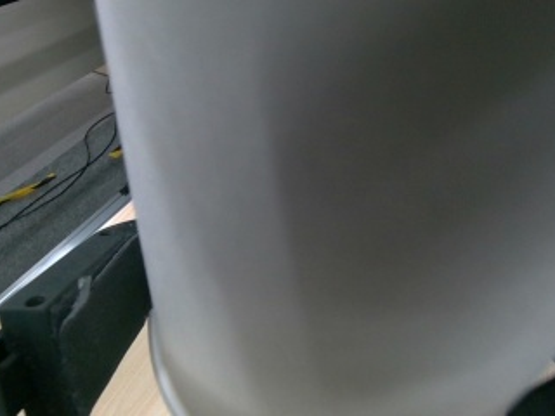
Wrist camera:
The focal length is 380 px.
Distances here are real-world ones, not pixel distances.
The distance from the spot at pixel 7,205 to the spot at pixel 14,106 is 36 cm.
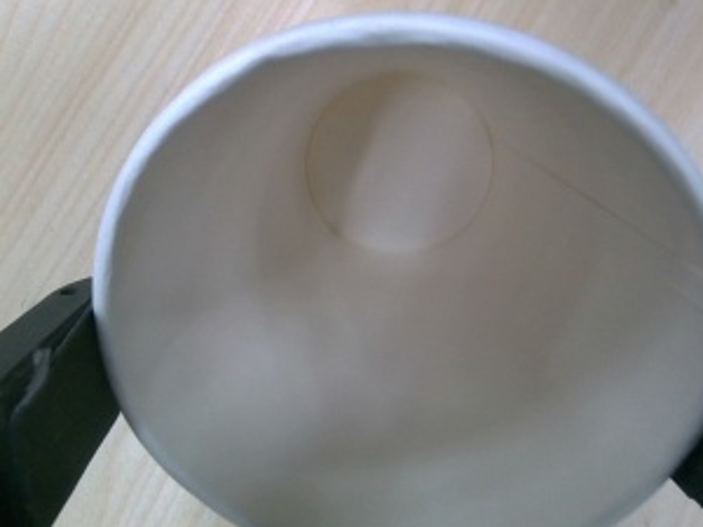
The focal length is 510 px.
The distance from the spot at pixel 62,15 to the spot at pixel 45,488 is 19 cm.
